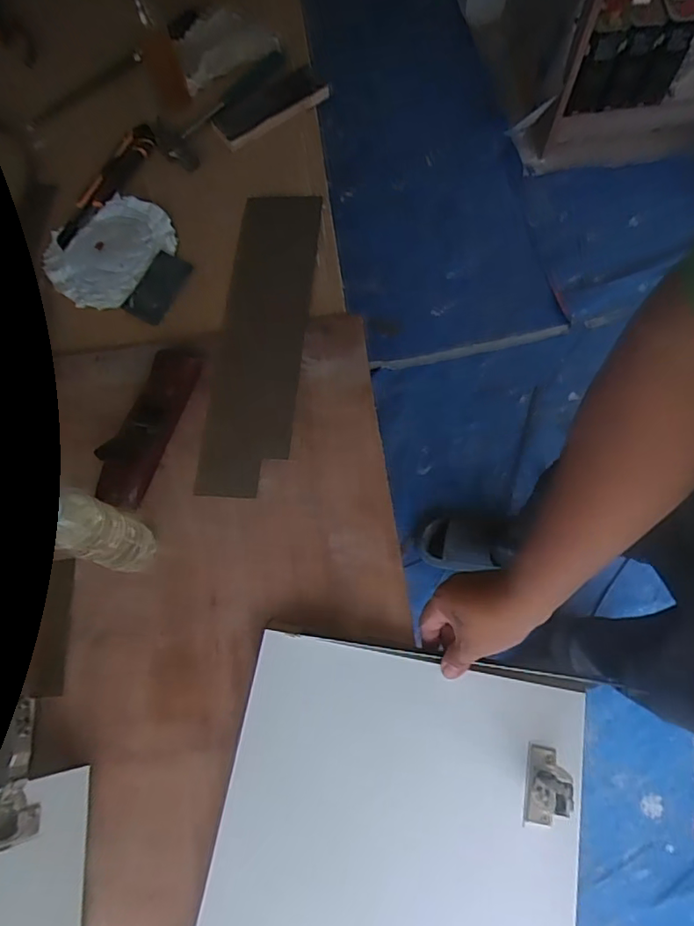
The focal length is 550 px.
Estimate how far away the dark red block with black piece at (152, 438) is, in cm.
62.4
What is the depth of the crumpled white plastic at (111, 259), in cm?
74.8
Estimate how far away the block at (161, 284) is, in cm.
71.5
